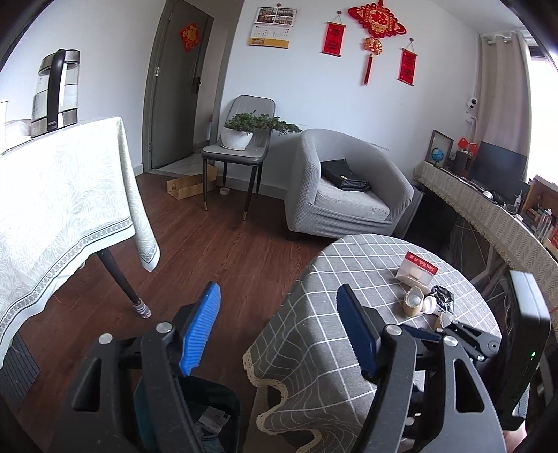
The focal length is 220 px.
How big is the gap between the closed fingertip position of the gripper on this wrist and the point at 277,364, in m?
0.24

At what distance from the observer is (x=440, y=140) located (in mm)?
1304

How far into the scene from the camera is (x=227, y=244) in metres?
1.19

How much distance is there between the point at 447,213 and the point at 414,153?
1.882 ft

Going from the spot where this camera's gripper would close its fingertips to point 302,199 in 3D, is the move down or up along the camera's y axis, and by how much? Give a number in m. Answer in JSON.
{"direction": "up", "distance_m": 0.200}

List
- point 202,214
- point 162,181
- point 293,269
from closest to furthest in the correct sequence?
point 293,269, point 202,214, point 162,181

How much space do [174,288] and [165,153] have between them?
190.7cm

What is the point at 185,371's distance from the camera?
6.6 cm

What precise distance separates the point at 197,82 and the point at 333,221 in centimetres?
242.3

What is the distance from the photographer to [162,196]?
1545 millimetres

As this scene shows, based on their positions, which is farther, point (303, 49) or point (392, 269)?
point (303, 49)

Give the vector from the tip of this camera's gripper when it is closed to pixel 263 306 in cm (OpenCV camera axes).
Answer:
(-5.7, 28.7, 74.8)

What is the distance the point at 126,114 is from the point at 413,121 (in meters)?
2.48

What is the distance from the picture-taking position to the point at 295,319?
279 mm

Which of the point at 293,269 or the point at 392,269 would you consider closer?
the point at 392,269

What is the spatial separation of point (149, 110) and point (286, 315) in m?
2.28

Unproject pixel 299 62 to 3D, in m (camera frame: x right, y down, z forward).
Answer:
(0.171, -1.276, 1.250)

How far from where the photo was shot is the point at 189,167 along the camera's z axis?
218.4cm

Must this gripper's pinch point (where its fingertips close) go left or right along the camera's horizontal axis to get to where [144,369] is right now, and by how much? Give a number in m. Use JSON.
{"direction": "left", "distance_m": 0.047}

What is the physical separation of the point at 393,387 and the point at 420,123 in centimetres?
192.4

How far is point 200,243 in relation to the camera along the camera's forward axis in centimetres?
115.4

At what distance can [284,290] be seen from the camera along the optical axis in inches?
38.60

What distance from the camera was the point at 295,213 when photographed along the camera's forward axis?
1.17 m

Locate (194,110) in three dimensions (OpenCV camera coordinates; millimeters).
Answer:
(-1069, -1545, 2303)

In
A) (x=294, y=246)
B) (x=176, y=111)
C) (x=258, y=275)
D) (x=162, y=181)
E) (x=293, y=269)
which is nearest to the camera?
(x=258, y=275)

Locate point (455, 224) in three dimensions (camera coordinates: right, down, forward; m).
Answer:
(1.532, -0.054, 1.373)

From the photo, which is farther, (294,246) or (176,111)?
(176,111)
